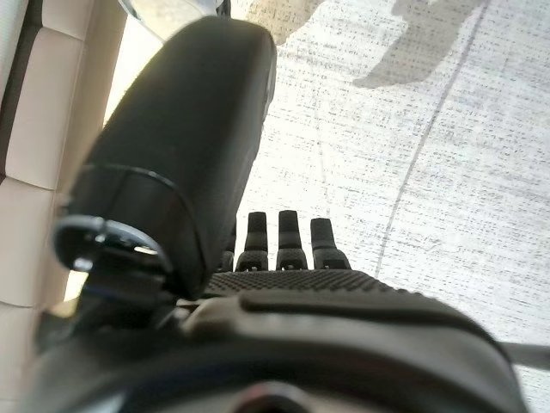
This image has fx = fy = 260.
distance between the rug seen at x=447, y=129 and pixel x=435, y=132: 2.3 centimeters
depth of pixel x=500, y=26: 47.8 centimeters
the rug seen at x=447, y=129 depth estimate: 53.5 centimeters
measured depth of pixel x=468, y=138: 53.1 centimeters
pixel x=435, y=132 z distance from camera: 53.9 centimeters
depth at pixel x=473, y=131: 52.7 centimeters
